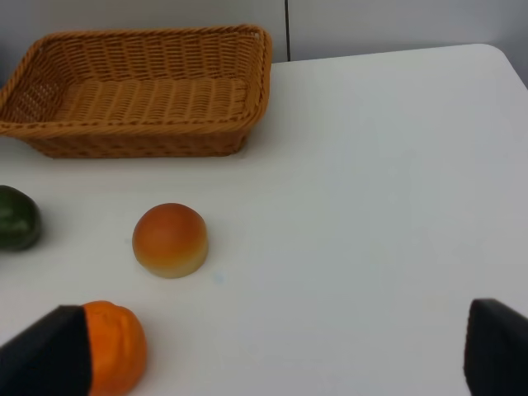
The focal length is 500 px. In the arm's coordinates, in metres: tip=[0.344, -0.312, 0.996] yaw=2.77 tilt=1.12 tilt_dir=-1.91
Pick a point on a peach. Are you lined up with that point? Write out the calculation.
Peach: pixel (170, 238)
Where the gripper would land if lowered straight down: below the picture
Error right in the picture ≈ -0.089 m
Error up in the picture ≈ 0.197 m
Picture right, in the arm's axes = (cos(yaw), sin(yaw)) = (cos(2.77), sin(2.77)) = (-0.932, 0.363)
Picture up, in the arm's axes = (-sin(yaw), cos(yaw)) = (-0.363, -0.932)
Move = error right * picture right + error up * picture up = -0.089 * (-0.932, 0.363) + 0.197 * (-0.363, -0.932) = (0.011, -0.216) m
Target = tip + move = (0.344, -0.312) + (0.011, -0.216) = (0.355, -0.528) m
Distance to move = sqrt(0.011^2 + (-0.216)^2) = 0.216 m
Lined up (within 0.02 m)? 0.216 >= 0.02, so no
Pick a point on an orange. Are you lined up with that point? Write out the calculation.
Orange: pixel (115, 346)
Where the gripper would land if lowered straight down: below the picture
Error right in the picture ≈ -0.112 m
Error up in the picture ≈ 0.098 m
Picture right, in the arm's axes = (cos(yaw), sin(yaw)) = (cos(2.77), sin(2.77)) = (-0.932, 0.363)
Picture up, in the arm's axes = (-sin(yaw), cos(yaw)) = (-0.363, -0.932)
Move = error right * picture right + error up * picture up = -0.112 * (-0.932, 0.363) + 0.098 * (-0.363, -0.932) = (0.069, -0.132) m
Target = tip + move = (0.344, -0.312) + (0.069, -0.132) = (0.413, -0.444) m
Distance to move = sqrt(0.069^2 + (-0.132)^2) = 0.149 m
Lined up (within 0.02 m)? 0.149 >= 0.02, so no
